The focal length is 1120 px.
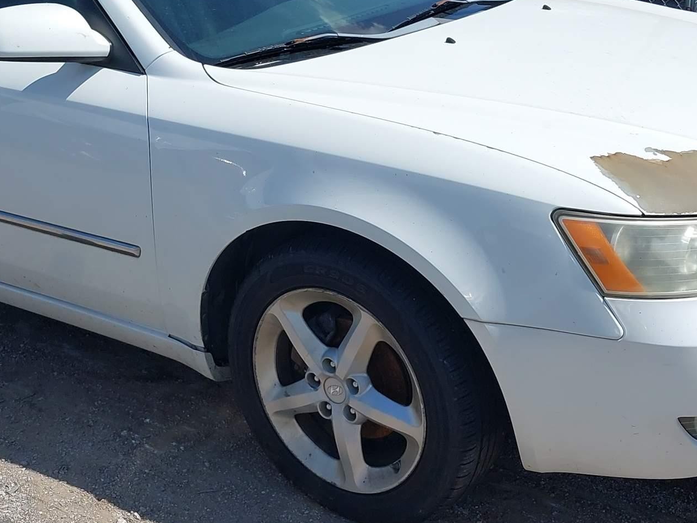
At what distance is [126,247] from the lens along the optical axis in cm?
319

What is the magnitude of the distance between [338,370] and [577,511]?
79 cm

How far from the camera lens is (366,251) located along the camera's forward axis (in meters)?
2.78

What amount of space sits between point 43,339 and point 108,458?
92cm

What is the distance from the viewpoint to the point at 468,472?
2.81 m

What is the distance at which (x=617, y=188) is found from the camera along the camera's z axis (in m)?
2.50

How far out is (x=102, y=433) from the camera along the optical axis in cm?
354

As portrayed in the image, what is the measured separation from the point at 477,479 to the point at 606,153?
2.93 ft

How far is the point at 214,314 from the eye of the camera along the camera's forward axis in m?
3.16

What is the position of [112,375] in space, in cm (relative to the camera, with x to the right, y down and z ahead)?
(-82, 40, 390)

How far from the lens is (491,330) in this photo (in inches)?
102

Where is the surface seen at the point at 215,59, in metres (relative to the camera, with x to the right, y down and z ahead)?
(-0.37, -0.57, 3.10)

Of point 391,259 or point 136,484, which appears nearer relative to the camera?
point 391,259

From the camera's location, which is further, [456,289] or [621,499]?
[621,499]

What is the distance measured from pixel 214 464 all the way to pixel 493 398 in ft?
3.27

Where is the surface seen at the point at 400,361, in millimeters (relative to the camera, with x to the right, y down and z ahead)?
(129, 251, 2863)

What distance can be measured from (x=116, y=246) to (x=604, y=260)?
143 cm

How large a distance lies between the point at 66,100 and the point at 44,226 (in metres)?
0.41

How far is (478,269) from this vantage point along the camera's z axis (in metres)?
2.57

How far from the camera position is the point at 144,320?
10.8 feet

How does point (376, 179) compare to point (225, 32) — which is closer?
point (376, 179)
